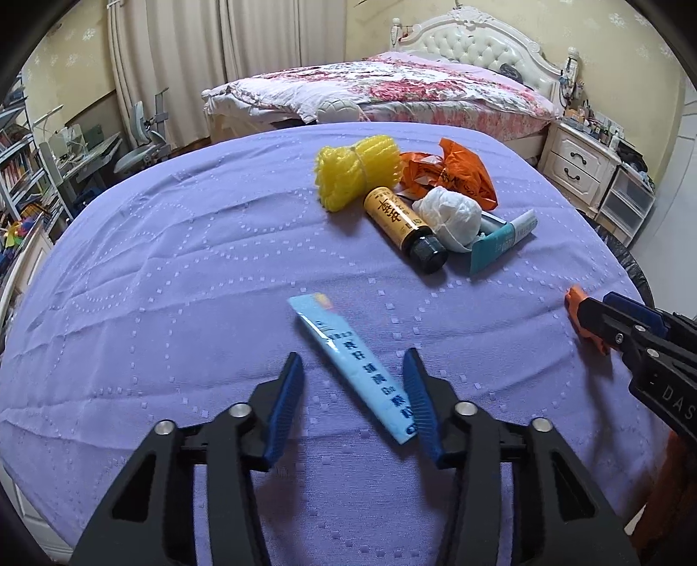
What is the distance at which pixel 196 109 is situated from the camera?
5.935ft

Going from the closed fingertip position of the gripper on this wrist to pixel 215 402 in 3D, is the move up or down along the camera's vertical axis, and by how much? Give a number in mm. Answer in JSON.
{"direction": "down", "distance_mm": 19}

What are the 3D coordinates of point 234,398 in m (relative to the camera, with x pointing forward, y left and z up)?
(0.113, 0.057, -0.051)

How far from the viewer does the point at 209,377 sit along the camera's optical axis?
0.119 metres

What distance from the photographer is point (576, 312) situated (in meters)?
0.120

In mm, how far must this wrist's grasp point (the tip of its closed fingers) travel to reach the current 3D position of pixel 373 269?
59

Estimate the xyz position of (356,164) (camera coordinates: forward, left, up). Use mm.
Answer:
(170, -3, 89)

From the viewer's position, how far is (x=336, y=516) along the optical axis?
0.081 m

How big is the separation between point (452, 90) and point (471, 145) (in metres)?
0.651

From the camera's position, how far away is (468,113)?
706mm

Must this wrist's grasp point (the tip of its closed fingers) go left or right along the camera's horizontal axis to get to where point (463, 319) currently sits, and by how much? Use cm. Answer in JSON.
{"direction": "right", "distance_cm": 6.1}

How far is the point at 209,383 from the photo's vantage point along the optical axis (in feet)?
0.382

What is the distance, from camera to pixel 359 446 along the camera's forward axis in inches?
3.96

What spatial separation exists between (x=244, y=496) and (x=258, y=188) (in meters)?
0.243

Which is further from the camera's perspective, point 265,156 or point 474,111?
point 474,111

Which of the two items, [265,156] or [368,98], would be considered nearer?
[265,156]

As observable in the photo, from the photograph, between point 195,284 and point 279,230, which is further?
point 279,230

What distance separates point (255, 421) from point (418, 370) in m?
0.063

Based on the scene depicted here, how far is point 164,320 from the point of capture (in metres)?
0.138

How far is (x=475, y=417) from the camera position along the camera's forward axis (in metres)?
0.069

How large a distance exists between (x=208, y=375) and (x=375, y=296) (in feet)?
0.330

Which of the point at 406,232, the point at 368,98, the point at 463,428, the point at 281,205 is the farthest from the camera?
the point at 368,98

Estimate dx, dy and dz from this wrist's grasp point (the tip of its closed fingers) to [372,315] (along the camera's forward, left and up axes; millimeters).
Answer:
(10, -11, 23)

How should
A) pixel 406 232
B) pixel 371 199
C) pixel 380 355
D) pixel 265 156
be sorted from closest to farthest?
1. pixel 380 355
2. pixel 406 232
3. pixel 371 199
4. pixel 265 156

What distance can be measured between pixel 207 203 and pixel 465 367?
0.818 feet

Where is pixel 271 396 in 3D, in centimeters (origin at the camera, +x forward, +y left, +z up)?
(8.5, 2.8, -3.6)
